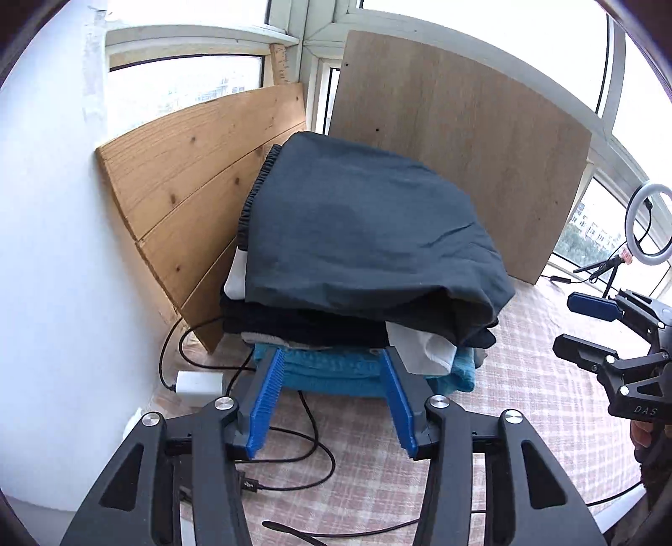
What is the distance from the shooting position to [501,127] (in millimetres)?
349

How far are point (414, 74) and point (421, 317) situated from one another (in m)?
0.442

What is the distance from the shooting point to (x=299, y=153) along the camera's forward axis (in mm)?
288

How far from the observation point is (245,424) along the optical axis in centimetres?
6.5

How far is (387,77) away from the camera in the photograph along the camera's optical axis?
354 millimetres

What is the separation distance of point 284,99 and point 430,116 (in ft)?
0.885

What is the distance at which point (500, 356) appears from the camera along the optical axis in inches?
14.69

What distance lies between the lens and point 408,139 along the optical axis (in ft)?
1.392

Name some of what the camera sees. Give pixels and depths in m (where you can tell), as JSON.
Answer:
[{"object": "brown panel", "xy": [462, 147], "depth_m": 0.402}, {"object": "folded dark grey garment", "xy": [361, 227], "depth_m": 0.212}, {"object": "ring light", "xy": [647, 227]}, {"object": "pine board", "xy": [189, 176], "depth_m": 0.220}, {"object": "white charger", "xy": [198, 384], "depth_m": 0.232}]

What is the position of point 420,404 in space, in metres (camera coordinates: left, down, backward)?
(-0.028, 0.038, -0.072)

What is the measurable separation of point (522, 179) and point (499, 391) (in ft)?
1.362

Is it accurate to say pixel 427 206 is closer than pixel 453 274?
No

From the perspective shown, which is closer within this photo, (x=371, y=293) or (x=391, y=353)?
(x=391, y=353)

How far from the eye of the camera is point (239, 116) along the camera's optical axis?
272mm

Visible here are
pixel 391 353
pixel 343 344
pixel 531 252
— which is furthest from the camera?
pixel 531 252

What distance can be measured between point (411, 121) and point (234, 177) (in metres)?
0.336

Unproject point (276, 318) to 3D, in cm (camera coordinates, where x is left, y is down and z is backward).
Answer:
(5.0, 3.2, -22.9)

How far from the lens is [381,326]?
0.715 feet
